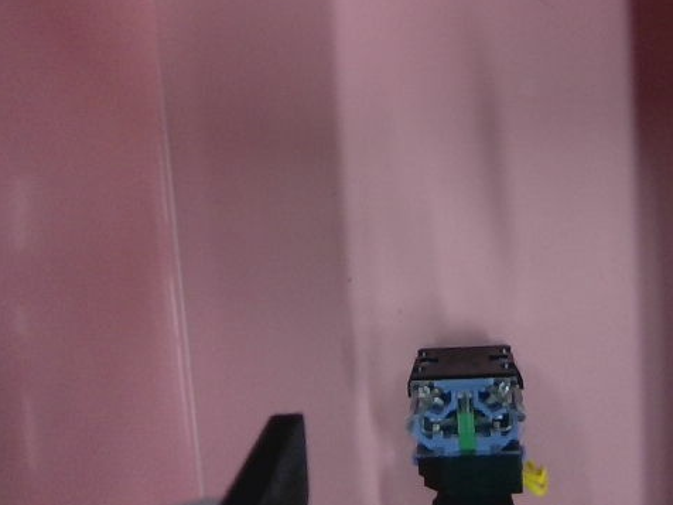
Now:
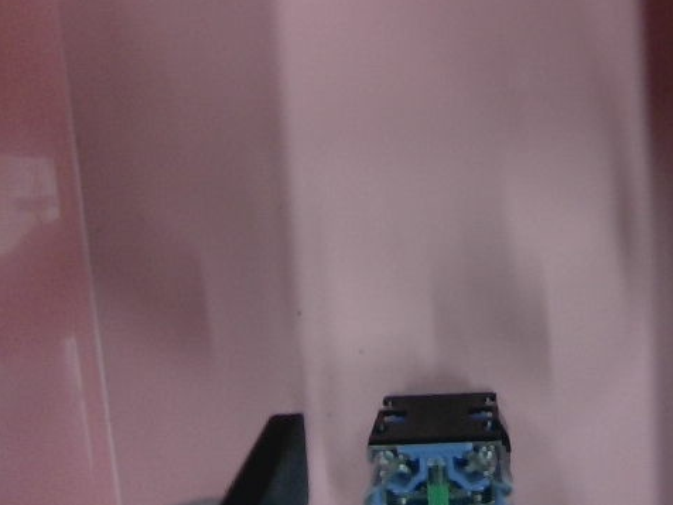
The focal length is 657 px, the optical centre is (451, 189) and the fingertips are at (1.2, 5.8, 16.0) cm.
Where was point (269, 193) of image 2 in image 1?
[325, 182]
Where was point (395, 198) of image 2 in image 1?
[428, 186]
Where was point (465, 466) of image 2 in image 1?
[488, 398]
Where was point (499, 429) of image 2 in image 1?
[515, 369]
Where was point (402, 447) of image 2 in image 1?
[437, 382]
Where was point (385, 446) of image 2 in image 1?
[423, 381]
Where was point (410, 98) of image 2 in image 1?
[441, 104]
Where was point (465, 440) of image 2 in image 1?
[488, 376]
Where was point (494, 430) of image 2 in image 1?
[510, 369]
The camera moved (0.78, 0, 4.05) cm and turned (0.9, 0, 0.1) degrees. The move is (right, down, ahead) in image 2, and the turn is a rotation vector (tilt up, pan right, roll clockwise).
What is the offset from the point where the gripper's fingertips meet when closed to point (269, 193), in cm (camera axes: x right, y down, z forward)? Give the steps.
Match in image 1: (325, 182)
Lens distortion: small
Corrected for the turn = (325, 182) rotated by (-0.9, 0, -0.1) degrees = (325, 193)
Shift in x = 325 − 269 = 56 px
Pixels from centre = 325 − 451 = -126 px
Depth = (focal length × move right − pixels from centre × move ahead) / shift = (657 × 0.78 − (-126) × 4.05) / 56 = (512.46 − (-510.3)) / 56 = 1022.76 / 56 = 18.3 cm
Right of the camera = (x − centre x) × depth / focal length = (269 − 451) × 18.3 / 657 = -5.1 cm
Down from the camera = (y − centre y) × depth / focal length = (193 − 189) × 18.3 / 657 = 0.1 cm
From the fingertips = (right, down, depth) − fingertips = (-5.1, 0.1, 18.3) − (1.2, 5.8, 16.0) = (-6.3, -5.7, 2.3) cm
Between the fingers? no
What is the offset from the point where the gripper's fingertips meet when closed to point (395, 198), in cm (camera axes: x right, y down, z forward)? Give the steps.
Match in image 1: (428, 186)
Lens distortion: small
Corrected for the turn = (428, 186) rotated by (-0.9, 0, -0.1) degrees = (428, 196)
Shift in x = 428 − 395 = 33 px
Pixels from centre = 428 − 451 = -23 px
Depth = (focal length × move right − pixels from centre × move ahead) / shift = (657 × 0.78 − (-23) × 4.05) / 33 = (512.46 − (-93.15)) / 33 = 605.61 / 33 = 18.4 cm
Right of the camera = (x − centre x) × depth / focal length = (395 − 451) × 18.4 / 657 = -1.6 cm
Down from the camera = (y − centre y) × depth / focal length = (198 − 189) × 18.4 / 657 = 0.3 cm
From the fingertips = (right, down, depth) − fingertips = (-1.6, 0.3, 18.4) − (1.2, 5.8, 16.0) = (-2.8, -5.5, 2.4) cm
Between the fingers? no
